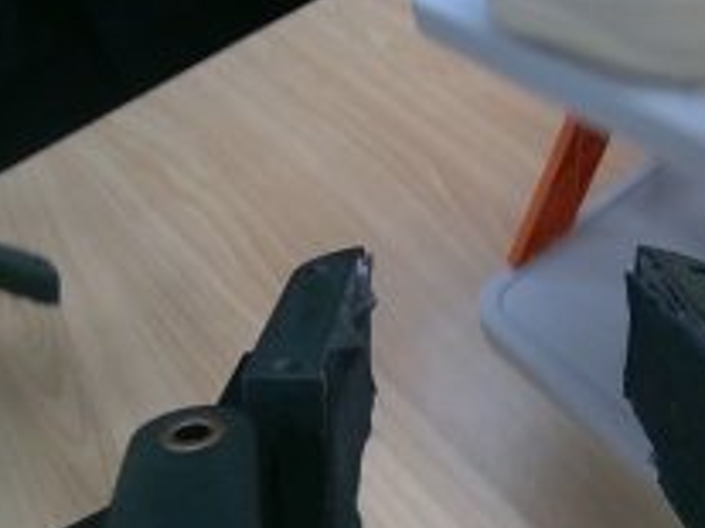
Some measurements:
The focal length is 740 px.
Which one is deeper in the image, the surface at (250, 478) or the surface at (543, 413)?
The surface at (543, 413)
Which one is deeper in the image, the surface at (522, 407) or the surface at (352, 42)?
The surface at (352, 42)
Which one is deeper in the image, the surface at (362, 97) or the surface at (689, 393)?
The surface at (362, 97)
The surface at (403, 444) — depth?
32.0 cm
